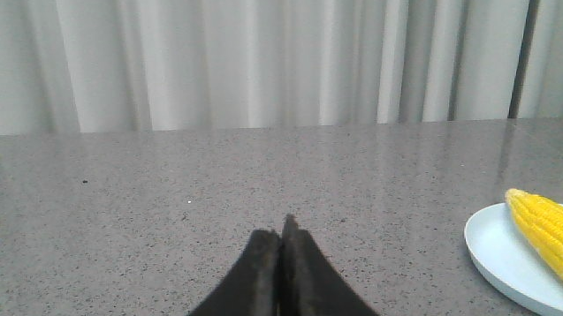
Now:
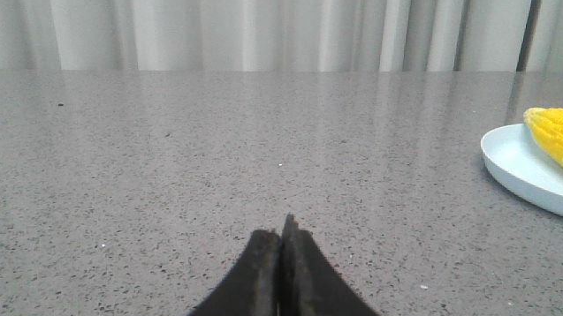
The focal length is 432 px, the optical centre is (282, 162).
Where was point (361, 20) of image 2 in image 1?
[358, 77]
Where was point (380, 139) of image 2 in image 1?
[375, 216]
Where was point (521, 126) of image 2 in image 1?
[503, 205]
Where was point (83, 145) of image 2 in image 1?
[109, 233]
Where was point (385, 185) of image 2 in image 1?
[379, 276]
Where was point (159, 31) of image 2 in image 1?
[170, 95]
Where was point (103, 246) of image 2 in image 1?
out of view
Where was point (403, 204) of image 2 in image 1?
[394, 299]
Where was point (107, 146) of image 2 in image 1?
[130, 234]
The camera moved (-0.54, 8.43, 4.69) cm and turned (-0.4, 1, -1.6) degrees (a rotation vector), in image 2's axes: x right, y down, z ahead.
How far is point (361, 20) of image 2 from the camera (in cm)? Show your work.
In image 1: (358, 77)
Lens distortion: small
Without the rotation = (358, 77) rotated by (0.4, -1, 1.6) degrees = (353, 76)
Shift in y = 76 − 20 = 56 px
Pixels from centre = 76 − 162 = -86 px
Depth = (focal length × move down − pixels from centre × move ahead) ÷ shift = (432 × 8.43 − (-86) × 4.69) ÷ 56 = (3641.76 − (-403.34)) ÷ 56 = 4045.1 ÷ 56 = 72.2 cm
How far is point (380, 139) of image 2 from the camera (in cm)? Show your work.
In image 1: (375, 216)
Lens distortion: small
Without the rotation = (375, 216) rotated by (0.4, -1, 1.6) degrees = (366, 215)
Shift in y = 215 − 139 = 76 px
Pixels from centre = 215 − 162 = 53 px
Depth = (focal length × move down − pixels from centre × move ahead) ÷ shift = (432 × 8.43 − 53 × 4.69) ÷ 76 = (3641.76 − 248.57) ÷ 76 = 3393.19 ÷ 76 = 44.6 cm
